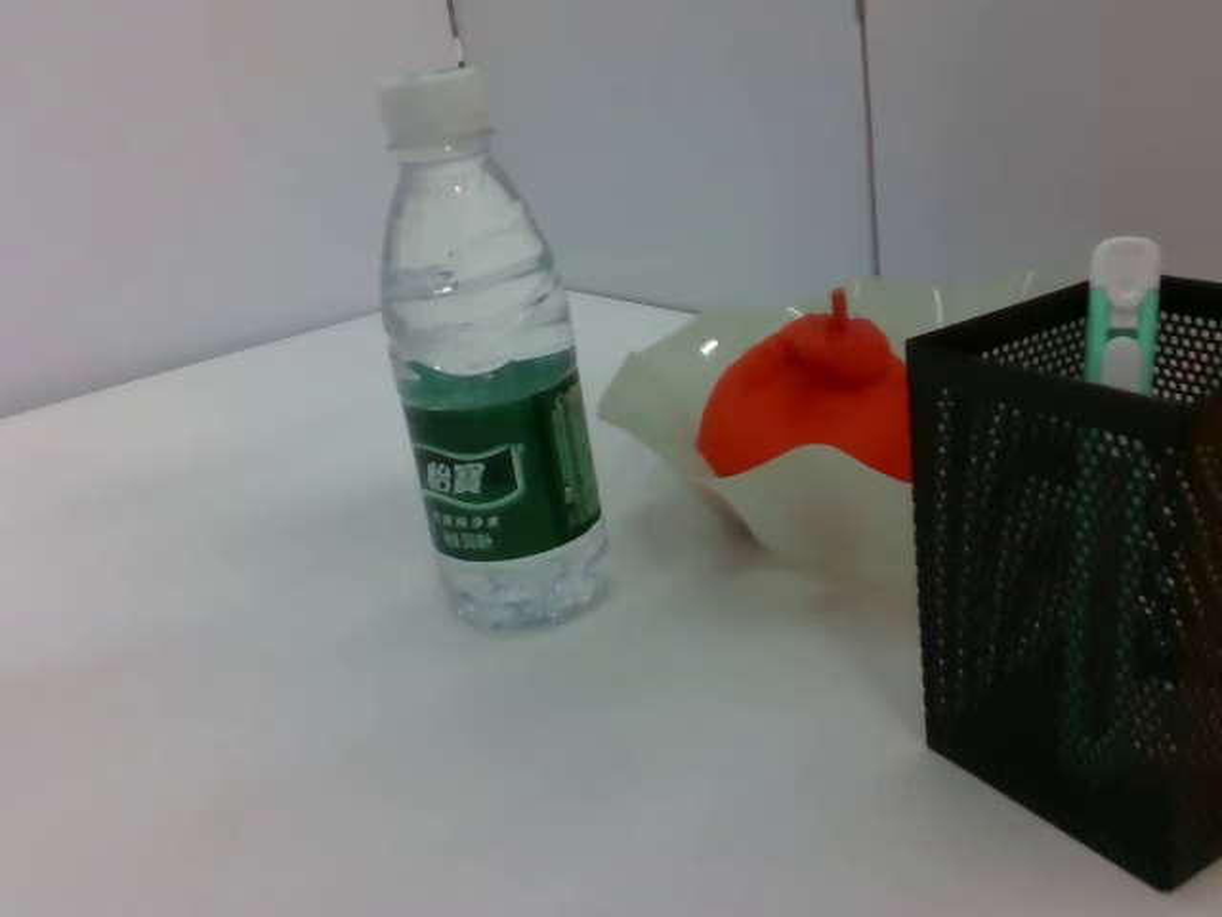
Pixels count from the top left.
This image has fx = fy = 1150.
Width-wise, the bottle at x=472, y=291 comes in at 0.057 m.
